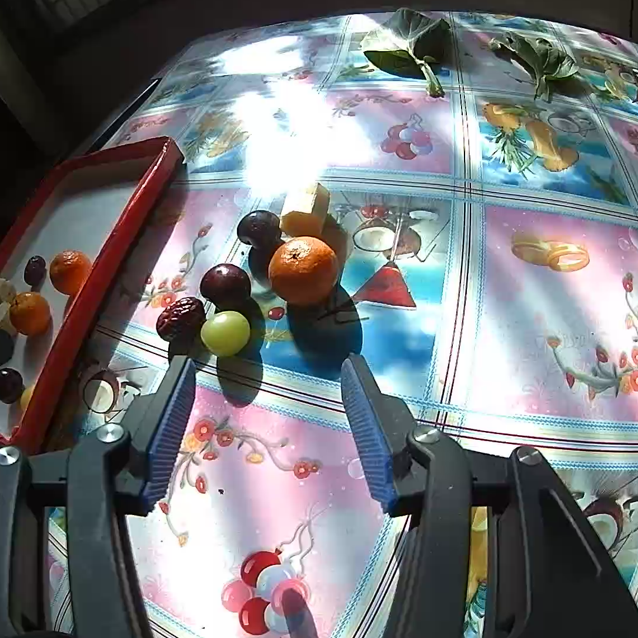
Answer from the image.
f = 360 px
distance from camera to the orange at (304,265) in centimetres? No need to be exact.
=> 18
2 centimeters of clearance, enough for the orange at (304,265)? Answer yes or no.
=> no
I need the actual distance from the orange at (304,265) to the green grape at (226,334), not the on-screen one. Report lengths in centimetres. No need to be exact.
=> 5
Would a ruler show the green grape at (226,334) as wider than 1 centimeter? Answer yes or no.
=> yes
